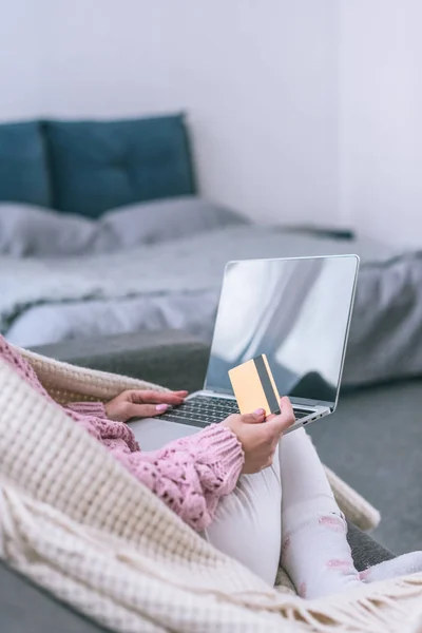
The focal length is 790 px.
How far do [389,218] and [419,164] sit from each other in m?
0.33

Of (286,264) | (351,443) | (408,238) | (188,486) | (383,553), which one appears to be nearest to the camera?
(188,486)

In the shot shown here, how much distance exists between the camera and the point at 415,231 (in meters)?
3.37

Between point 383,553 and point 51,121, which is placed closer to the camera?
point 383,553

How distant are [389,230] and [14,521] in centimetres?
315

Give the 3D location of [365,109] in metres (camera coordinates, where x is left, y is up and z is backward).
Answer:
(-0.70, 0.94, -3.61)

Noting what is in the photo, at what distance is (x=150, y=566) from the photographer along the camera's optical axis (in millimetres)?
609

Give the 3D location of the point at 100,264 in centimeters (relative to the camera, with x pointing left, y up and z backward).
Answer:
(35, 17, -251)

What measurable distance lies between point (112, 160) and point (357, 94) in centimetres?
122

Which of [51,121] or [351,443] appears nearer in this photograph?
[351,443]

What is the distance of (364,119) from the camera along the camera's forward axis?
363 cm

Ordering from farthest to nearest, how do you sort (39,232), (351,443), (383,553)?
(39,232), (351,443), (383,553)

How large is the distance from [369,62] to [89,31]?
123cm

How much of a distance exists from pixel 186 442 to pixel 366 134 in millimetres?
3055

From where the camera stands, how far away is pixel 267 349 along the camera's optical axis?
1146 millimetres

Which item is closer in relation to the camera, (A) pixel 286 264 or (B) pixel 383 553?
(B) pixel 383 553

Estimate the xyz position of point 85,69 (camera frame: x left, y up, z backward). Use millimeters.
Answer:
(520, 1030, -3309)

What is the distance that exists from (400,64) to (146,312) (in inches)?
78.6

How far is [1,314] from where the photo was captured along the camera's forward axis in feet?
6.11

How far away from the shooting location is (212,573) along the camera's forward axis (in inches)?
26.6

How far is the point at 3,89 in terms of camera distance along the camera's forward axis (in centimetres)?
316

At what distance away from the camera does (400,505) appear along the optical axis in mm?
1496

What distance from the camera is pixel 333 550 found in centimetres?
87
